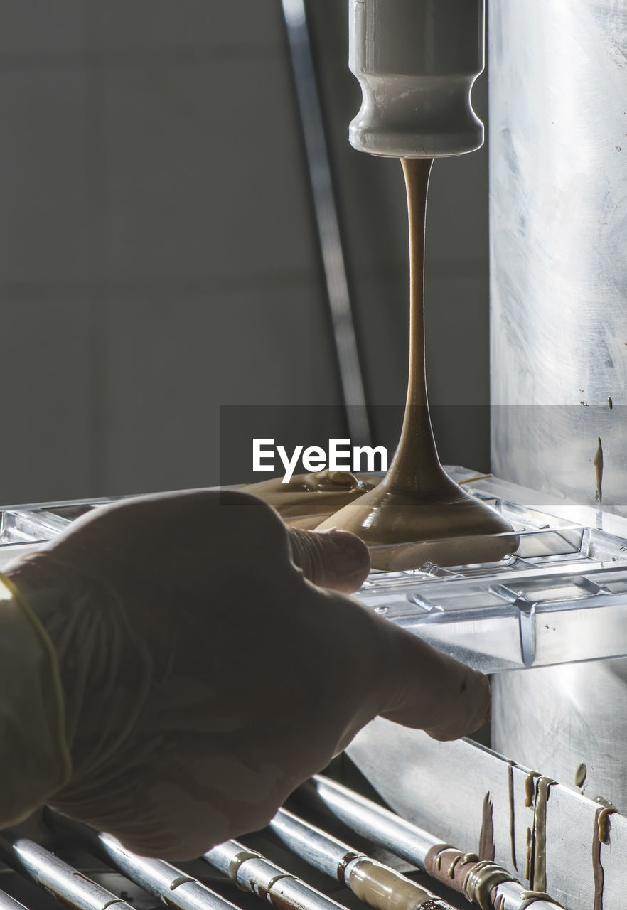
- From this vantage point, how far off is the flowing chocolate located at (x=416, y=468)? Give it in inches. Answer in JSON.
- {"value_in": 36.2}
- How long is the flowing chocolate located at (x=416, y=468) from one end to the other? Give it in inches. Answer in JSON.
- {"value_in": 7.9}
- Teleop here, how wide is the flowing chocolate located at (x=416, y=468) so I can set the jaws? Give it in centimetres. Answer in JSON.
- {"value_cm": 8.9}
